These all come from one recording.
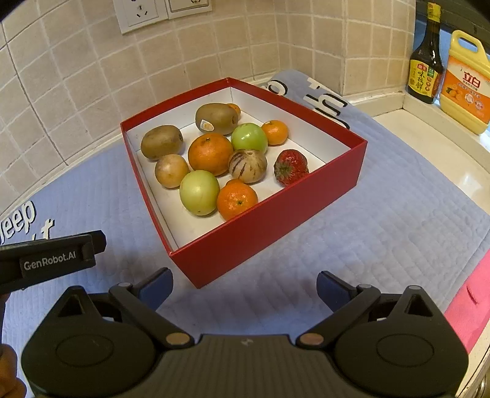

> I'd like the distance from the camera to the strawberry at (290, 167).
~0.244 m.
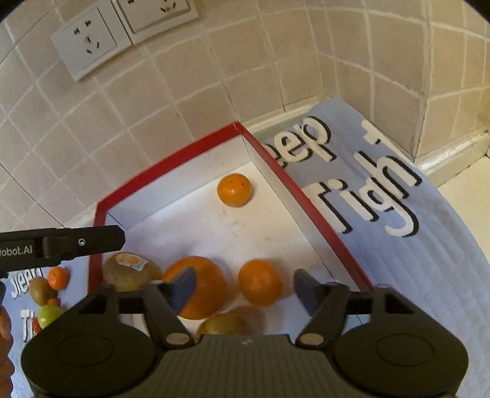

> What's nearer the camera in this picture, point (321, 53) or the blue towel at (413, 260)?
The blue towel at (413, 260).
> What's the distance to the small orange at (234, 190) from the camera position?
~0.250 m.
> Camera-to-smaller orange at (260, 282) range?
~0.173 m.
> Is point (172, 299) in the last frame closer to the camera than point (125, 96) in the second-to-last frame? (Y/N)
Y.
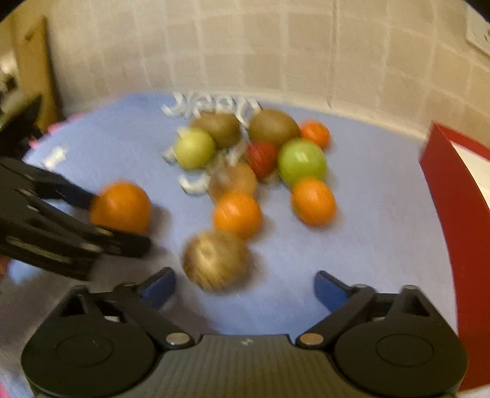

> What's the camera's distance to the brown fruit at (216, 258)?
~0.136 m.
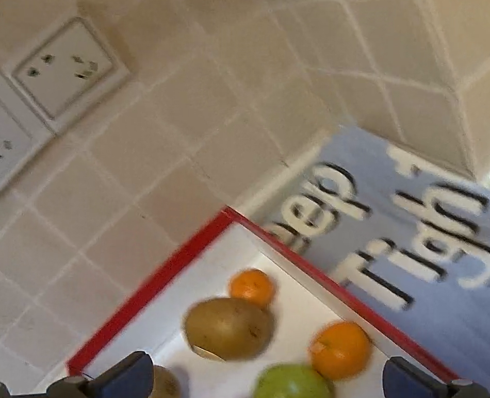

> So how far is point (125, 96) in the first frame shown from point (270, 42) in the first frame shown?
~0.324 m.
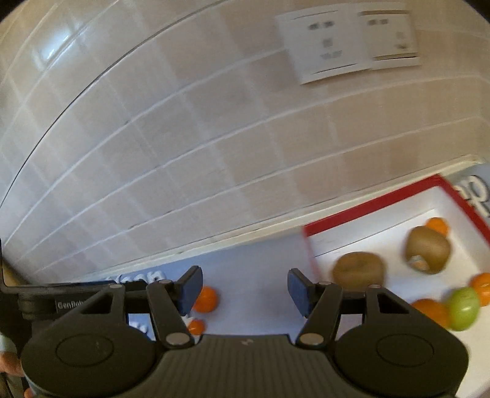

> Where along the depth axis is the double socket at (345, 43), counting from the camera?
~0.176 m.
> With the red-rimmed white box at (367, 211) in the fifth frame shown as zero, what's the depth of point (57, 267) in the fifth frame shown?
~0.198 m.
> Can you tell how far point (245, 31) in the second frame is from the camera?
~0.220 m.
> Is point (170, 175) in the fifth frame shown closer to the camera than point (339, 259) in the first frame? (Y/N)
N.
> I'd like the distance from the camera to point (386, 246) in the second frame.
~0.187 m.
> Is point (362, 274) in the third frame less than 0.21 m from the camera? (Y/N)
Y.
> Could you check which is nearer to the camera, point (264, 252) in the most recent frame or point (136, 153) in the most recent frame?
Point (136, 153) in the most recent frame.
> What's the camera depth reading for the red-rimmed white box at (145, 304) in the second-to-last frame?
~0.337 m.
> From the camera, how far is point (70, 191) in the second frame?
~0.294 m.
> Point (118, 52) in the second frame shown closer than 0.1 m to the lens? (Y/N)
N.
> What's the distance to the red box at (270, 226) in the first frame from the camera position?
~0.201 m.
